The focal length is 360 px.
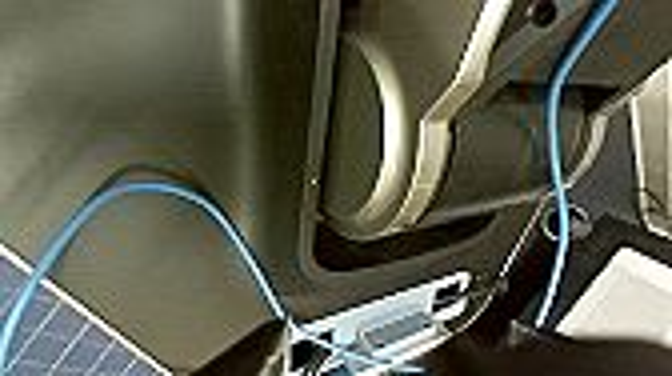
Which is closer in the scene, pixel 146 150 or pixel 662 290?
pixel 146 150

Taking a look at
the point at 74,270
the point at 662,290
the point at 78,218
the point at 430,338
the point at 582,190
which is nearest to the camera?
the point at 78,218

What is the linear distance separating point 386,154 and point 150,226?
0.133m

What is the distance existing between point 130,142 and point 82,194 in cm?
3.4

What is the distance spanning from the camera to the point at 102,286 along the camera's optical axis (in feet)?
0.623

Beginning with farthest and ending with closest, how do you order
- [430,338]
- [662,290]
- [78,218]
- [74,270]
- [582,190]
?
[582,190] → [662,290] → [430,338] → [74,270] → [78,218]

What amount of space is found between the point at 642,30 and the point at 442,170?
11.3 cm

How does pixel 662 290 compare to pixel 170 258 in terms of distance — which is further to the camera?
pixel 662 290

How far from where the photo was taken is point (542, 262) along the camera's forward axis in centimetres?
128.3

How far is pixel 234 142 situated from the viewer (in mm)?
207

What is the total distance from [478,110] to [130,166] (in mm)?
175

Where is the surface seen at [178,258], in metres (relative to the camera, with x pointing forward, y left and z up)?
(0.209, 0.089, -0.035)

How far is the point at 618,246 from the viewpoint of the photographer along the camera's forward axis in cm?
95.4

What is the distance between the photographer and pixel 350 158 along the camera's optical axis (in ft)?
0.621

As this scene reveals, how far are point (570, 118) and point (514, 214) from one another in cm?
18.5

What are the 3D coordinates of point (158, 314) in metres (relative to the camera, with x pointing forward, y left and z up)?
(0.211, 0.103, -0.069)

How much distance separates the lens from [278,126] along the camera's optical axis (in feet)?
0.664

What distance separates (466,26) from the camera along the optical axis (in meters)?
0.135

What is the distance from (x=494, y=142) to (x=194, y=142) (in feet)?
0.519

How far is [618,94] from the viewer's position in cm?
21.0

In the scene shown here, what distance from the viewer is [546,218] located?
3.735 feet

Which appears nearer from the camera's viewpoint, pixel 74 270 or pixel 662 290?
pixel 74 270

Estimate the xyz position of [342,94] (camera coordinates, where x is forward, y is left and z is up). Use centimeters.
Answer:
(18.6, -0.6, 5.4)
